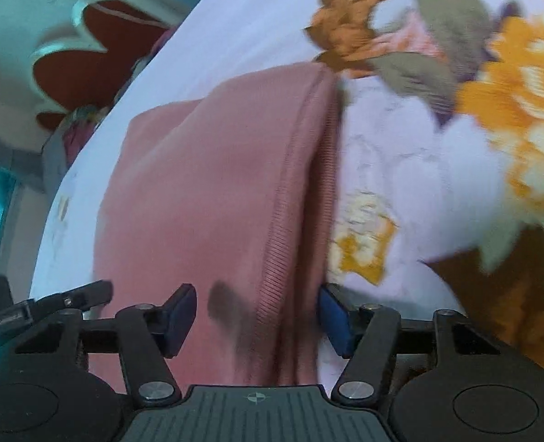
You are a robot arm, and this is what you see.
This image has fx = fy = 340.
How far away does pixel (509, 68) sit from the point where this was shot in centimeters? Roughly is fine.

~12cm

What's the range from the camera to pixel (73, 7) in centimeters? Roughly is fine.

~109cm

Find the depth of pixel (122, 83). Answer in centimeters. Roughly is fine.

~153cm

Looking at this photo, what's the depth of pixel (39, 60) in centimeters? Roughly is fine.

~131cm

If I'm looking through this camera, how far away is pixel (525, 136) in centimeters? Roughly is fine.

~11cm

What distance separates pixel (119, 85) from the camera in centimeters? Roughly is fine.

~154cm

